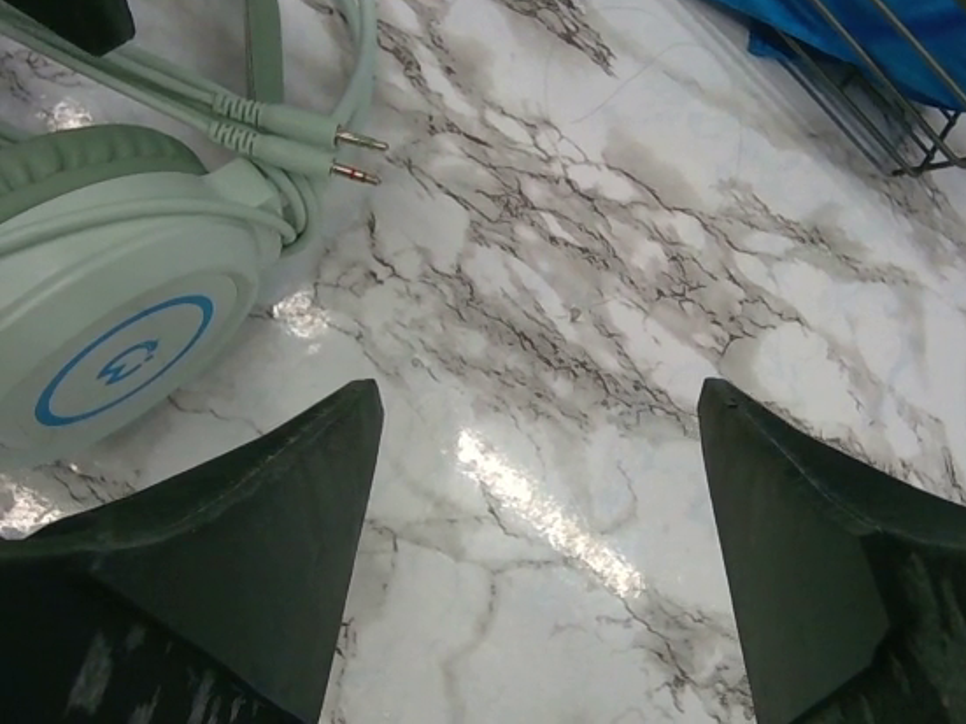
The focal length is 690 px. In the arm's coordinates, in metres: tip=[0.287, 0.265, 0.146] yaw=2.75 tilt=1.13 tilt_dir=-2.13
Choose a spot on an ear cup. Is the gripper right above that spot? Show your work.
Ear cup: at (44, 167)
Where the gripper would land: (435, 430)
Offset right in the picture ≈ -0.108 m
Offset up in the picture ≈ 0.053 m
Picture right, in the arm's axes = (cos(yaw), sin(yaw)) = (cos(2.75), sin(2.75)) = (-0.924, 0.382)
Picture up, in the arm's axes = (-sin(yaw), cos(yaw)) = (-0.382, -0.924)
Move = offset right × picture right + offset up × picture up = -0.108 × (-0.924, 0.382) + 0.053 × (-0.382, -0.924) = (0.080, -0.090) m
Target = tip + move = (0.287, 0.265) + (0.080, -0.090) = (0.367, 0.175) m
Distance to move = √(0.080² + (-0.090)²) = 0.120 m
Lined up (within 0.02 m)? 0.120 ≥ 0.02, so no
